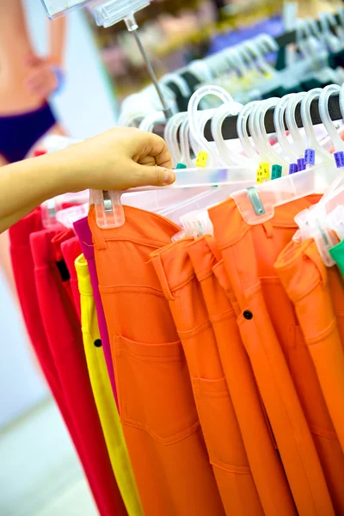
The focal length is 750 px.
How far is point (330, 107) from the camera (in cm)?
83.6
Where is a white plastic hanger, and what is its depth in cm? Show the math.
Location: (310, 129)
Endpoints: (306, 93), (319, 163)
Span in the image = sqrt((319 - 306)^2 + (163 - 93)^2) = 71 px
Physical span: about 8.2 cm
Depth = focal length * physical span / span in the image = 750 * 8.2 / 71 = 86.6 cm
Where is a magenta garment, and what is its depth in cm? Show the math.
Location: (93, 275)
Endpoints: (81, 218), (117, 406)
Span in the image = sqrt((117 - 81)^2 + (406 - 218)^2) = 191 px
Physical span: about 23.4 cm
Depth = focal length * physical span / span in the image = 750 * 23.4 / 191 = 91.9 cm
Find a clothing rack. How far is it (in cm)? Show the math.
Location: (269, 120)
Endpoints: (156, 132), (340, 108)
Span in the image = sqrt((340 - 156)^2 + (132 - 108)^2) = 186 px
Physical span: about 22.1 cm
Depth = focal length * physical span / span in the image = 750 * 22.1 / 186 = 89.1 cm
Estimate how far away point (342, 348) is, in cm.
79.7
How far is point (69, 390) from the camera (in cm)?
106.4
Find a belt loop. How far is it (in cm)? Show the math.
Location: (162, 276)
Endpoints: (155, 253), (170, 300)
Span in the image = sqrt((170 - 155)^2 + (300 - 253)^2) = 49 px
Physical span: about 5.6 cm
Depth = focal length * physical span / span in the image = 750 * 5.6 / 49 = 85.7 cm
